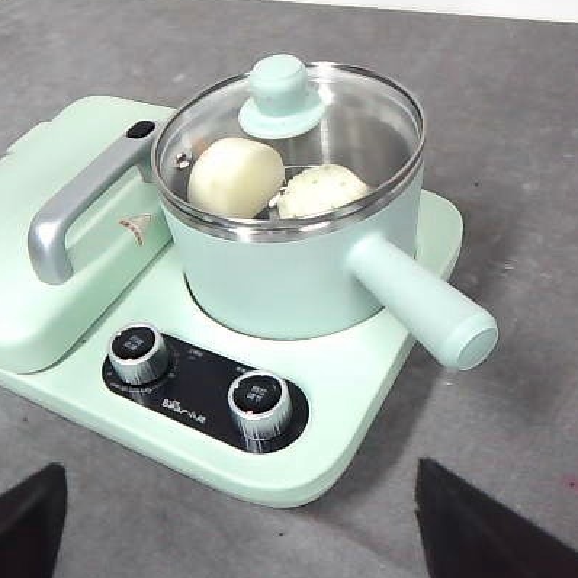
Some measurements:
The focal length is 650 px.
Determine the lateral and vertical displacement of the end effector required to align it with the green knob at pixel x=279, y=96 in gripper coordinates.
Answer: right: 2.1 centimeters, up: 6.0 centimeters
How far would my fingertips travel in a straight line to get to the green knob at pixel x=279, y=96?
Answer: 26.6 centimeters
